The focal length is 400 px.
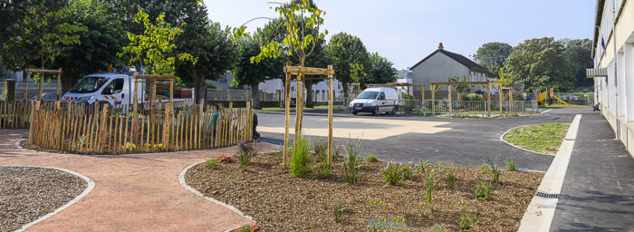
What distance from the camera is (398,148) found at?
11.4m

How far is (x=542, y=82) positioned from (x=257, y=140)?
69404 mm

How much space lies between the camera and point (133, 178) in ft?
22.5

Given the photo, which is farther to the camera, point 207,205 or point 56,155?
point 56,155

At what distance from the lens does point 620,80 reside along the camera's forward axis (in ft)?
35.6

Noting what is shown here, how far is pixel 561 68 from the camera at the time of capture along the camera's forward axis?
69562 mm

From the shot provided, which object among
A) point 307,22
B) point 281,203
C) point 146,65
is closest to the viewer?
point 281,203

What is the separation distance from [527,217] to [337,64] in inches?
1838

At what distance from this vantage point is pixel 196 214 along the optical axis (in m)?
4.87

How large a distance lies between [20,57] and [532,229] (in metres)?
20.1

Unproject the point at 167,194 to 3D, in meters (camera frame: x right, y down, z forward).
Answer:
(-2.16, 1.13, 5.81)

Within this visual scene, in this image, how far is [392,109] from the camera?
31938 mm

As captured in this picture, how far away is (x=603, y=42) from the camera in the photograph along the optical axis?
20.1m

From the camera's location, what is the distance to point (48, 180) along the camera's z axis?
21.4ft

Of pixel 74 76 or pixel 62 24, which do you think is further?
pixel 74 76

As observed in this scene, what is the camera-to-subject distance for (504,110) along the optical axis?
113 feet

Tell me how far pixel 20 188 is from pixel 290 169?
408 cm

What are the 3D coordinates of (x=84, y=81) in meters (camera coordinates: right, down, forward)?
(-10.38, -1.56, 18.00)

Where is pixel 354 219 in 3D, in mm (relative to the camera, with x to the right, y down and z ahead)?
(427, 1177, 4570)

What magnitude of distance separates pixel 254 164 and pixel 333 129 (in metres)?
9.95

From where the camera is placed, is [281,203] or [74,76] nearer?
[281,203]

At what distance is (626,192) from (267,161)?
5949mm

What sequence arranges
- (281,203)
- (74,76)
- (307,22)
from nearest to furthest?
(281,203) → (307,22) → (74,76)
